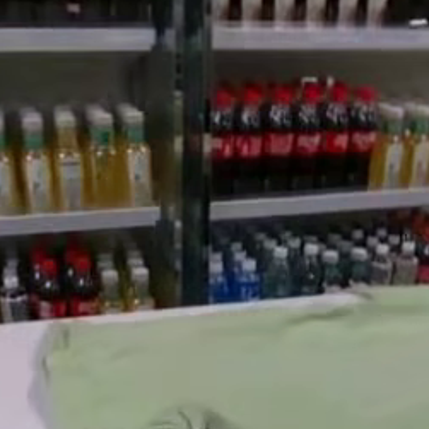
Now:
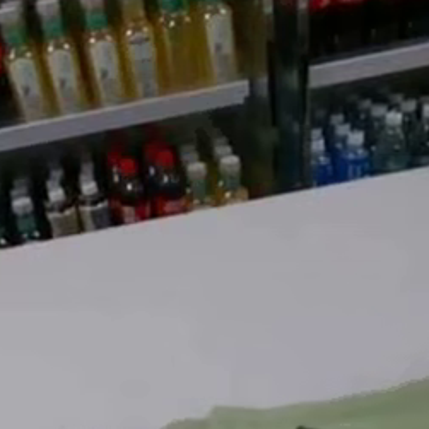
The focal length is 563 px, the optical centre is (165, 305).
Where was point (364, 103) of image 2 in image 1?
[260, 236]
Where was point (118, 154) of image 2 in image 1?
[42, 255]
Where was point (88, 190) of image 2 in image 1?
[9, 283]
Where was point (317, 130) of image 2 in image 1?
[217, 254]
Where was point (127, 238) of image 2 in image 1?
[29, 330]
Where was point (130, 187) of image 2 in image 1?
[49, 285]
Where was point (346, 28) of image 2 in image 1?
[244, 176]
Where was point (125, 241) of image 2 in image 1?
[27, 332]
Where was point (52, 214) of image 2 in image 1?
out of view
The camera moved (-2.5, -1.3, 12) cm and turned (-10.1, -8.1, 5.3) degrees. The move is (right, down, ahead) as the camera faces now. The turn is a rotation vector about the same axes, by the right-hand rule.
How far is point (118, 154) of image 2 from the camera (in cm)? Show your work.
In image 1: (42, 255)
Lens distortion: small
With the camera's turn undone = (42, 255) rotated by (10.1, 8.1, -5.3) degrees = (112, 163)
Disparity in y = 163 − 154 = 9 px, too small to triangulate
Depth by eye ≈ 117.2 cm
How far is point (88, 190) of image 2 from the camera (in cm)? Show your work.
In image 1: (9, 283)
Lens distortion: small
With the camera's turn undone = (9, 283) rotated by (10.1, 8.1, -5.3) degrees = (84, 195)
Disparity in y = 195 − 190 = 5 px, too small to triangulate
Depth by eye ≈ 112.0 cm
